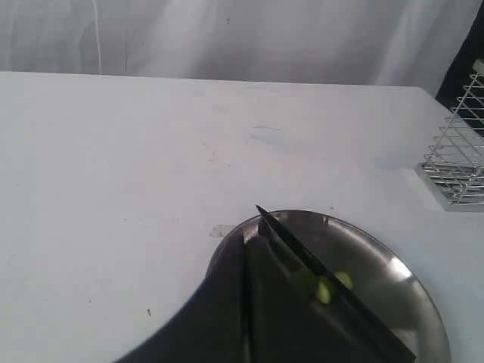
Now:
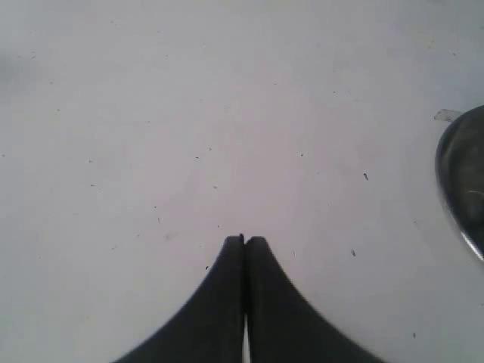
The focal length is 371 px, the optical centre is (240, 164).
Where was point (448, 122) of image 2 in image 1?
[221, 237]
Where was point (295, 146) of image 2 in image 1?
[88, 292]
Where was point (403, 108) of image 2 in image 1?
[188, 230]
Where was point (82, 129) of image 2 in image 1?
out of view
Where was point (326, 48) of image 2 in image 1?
[125, 167]
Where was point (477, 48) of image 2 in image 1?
[246, 161]
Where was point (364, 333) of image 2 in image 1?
out of view
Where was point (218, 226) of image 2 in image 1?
out of view
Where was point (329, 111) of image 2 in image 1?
[124, 243]
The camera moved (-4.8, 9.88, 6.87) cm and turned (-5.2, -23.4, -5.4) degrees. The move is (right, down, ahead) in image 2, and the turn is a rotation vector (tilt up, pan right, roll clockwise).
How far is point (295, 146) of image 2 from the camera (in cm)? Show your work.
Match in image 1: (88, 292)
Lens distortion: small
Corrected for the turn = (88, 292) rotated by (5.2, 23.4, 5.4) degrees = (240, 240)
Disparity in y = 240 − 146 = 94 px
Pixels from centre = 240 − 164 = 76 px
Depth = (focal length × move down − pixels from centre × move ahead) ÷ disparity = (371 × 9.88 − 76 × 6.87) ÷ 94 = (3665.48 − 522.12) ÷ 94 = 3143.36 ÷ 94 = 33.4 cm
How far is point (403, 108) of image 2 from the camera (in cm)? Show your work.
Match in image 1: (188, 230)
Lens distortion: small
Corrected for the turn = (188, 230) rotated by (5.2, 23.4, 5.4) degrees = (337, 199)
Disparity in y = 199 − 108 = 91 px
Pixels from centre = 199 − 164 = 35 px
Depth = (focal length × move down − pixels from centre × move ahead) ÷ disparity = (371 × 9.88 − 35 × 6.87) ÷ 91 = (3665.48 − 240.45) ÷ 91 = 3425.03 ÷ 91 = 37.6 cm
